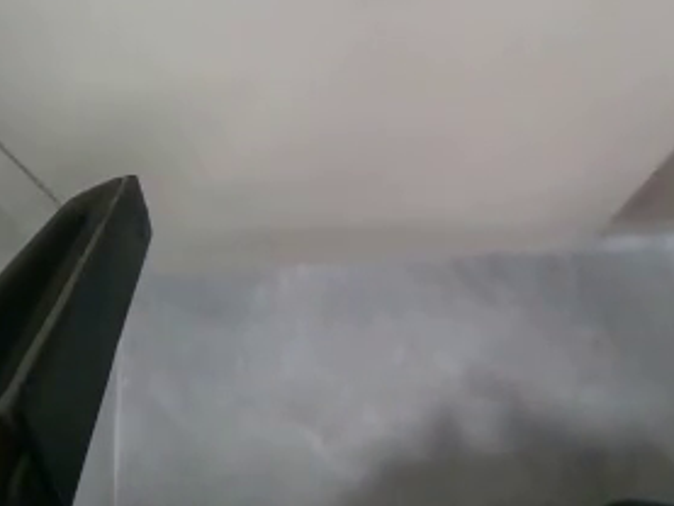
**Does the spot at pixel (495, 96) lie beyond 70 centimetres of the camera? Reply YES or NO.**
NO

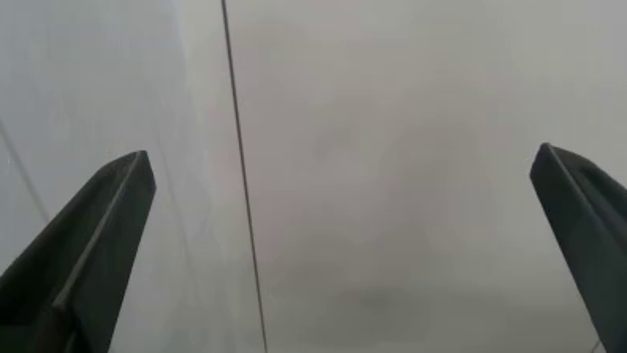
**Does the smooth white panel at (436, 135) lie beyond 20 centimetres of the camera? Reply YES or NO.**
YES

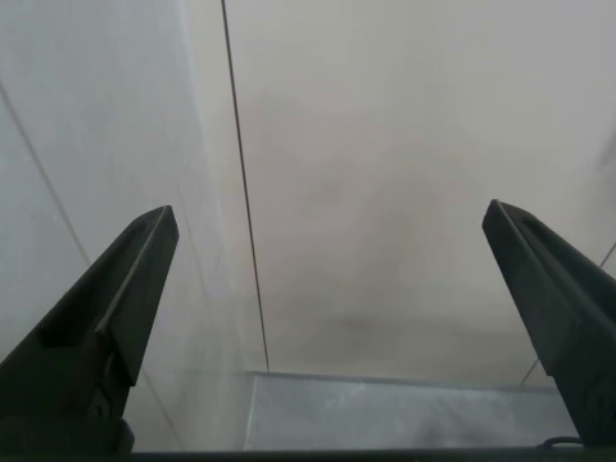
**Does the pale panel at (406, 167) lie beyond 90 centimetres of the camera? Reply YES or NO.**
NO

